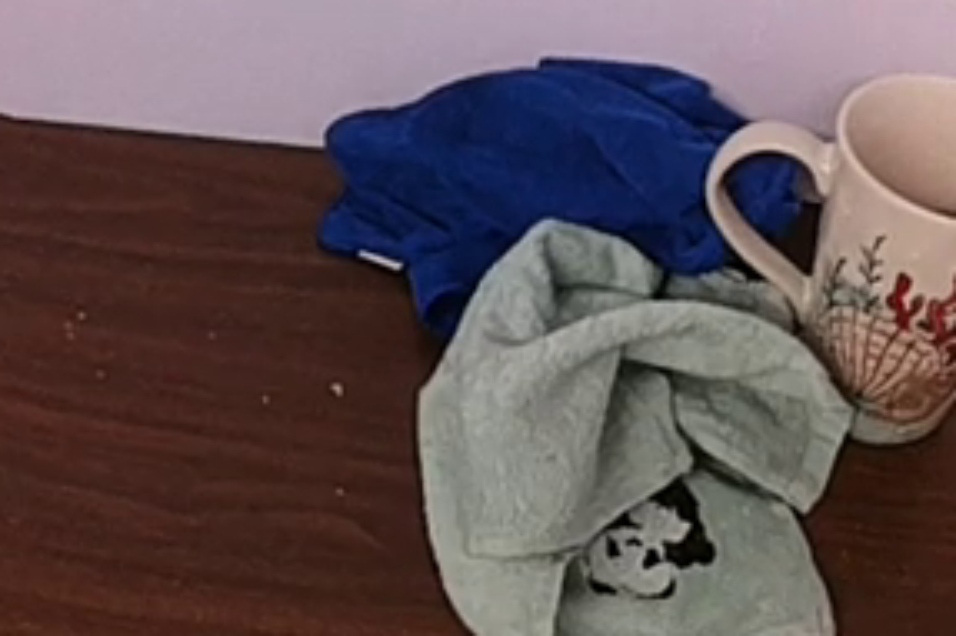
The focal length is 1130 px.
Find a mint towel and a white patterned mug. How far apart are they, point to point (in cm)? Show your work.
Mint towel: pixel (631, 431), depth: about 42.6 cm
White patterned mug: pixel (944, 181), depth: about 44.2 cm
Difference in the image plane: about 16.3 cm
Depth difference = 44.2 - 42.6 = 1.6 cm
Total distance = sqrt(difference in the image plane^2 + depth difference^2) = sqrt(16.3^2 + 1.6^2) = 16.4 cm
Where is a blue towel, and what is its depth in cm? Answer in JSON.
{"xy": [594, 144], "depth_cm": 49.7}
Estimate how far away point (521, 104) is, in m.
0.520
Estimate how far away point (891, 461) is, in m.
0.465
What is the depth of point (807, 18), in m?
0.513
